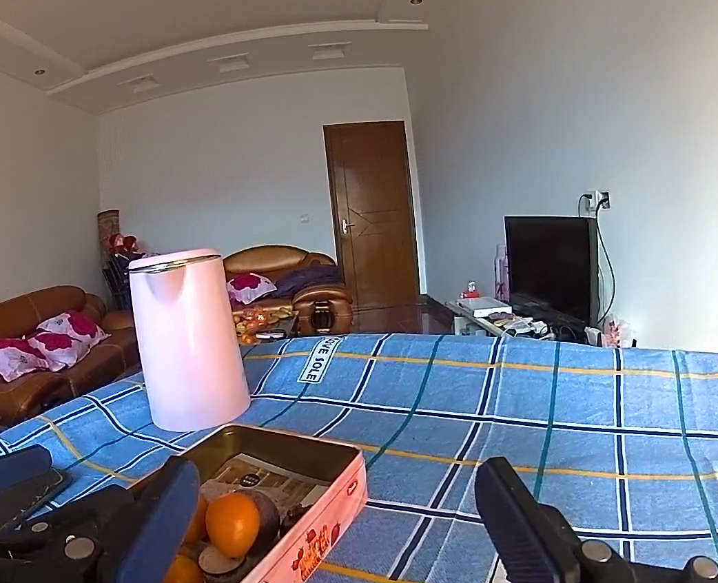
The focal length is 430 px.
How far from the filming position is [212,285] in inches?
19.09

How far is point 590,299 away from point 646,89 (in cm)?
86.8

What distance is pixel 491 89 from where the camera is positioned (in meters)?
2.444

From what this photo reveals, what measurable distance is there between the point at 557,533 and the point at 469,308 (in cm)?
232.9

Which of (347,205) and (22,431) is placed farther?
(347,205)

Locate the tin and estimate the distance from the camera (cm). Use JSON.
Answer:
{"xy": [289, 556], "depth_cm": 21.6}

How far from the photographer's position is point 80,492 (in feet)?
1.061

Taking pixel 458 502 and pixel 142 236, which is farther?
pixel 142 236

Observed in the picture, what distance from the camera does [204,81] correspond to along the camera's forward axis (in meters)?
3.974

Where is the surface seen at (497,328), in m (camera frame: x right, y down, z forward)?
(0.670, 0.166, 1.975)

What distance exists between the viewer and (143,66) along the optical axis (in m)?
3.257

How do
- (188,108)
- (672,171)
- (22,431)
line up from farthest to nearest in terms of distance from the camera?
(188,108) > (672,171) > (22,431)

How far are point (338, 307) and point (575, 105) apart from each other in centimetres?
244.9

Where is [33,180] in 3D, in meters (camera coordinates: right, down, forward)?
(-2.882, -1.128, 2.901)

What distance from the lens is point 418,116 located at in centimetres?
415.9

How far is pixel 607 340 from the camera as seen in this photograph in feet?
4.598

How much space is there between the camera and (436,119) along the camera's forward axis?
3654 mm

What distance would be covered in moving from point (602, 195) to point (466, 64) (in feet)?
5.695
